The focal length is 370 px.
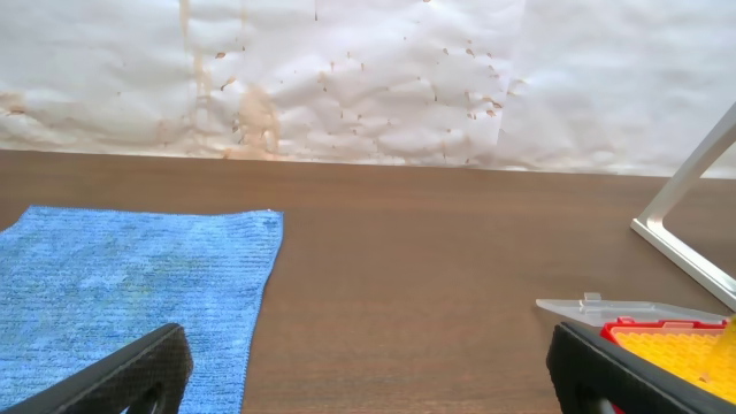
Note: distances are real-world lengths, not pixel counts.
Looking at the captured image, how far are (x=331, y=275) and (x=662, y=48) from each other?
61.7 cm

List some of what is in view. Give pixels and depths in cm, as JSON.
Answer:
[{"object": "cloth", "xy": [127, 286], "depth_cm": 33.8}, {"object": "tip box", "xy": [679, 344], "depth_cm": 26.8}]

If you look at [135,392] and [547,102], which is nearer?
[135,392]

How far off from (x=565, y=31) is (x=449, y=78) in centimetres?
18.2

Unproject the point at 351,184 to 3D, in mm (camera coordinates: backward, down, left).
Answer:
(-554, -36, 13)

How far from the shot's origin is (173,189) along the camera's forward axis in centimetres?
50.9

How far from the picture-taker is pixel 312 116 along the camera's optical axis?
587 mm

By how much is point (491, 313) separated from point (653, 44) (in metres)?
0.528

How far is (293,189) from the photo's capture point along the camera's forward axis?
0.532 metres

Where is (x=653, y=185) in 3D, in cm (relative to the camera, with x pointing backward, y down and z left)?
(-62.5, -3.9, -49.6)

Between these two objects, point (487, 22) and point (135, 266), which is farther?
point (487, 22)

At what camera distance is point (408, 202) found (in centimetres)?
51.9

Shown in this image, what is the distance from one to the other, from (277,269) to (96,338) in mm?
157

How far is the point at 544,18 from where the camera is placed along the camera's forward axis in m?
0.542

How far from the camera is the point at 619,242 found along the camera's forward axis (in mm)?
466

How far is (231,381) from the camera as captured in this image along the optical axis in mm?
265

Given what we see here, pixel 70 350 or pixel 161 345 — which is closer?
pixel 161 345

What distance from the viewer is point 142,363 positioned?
8.2 cm
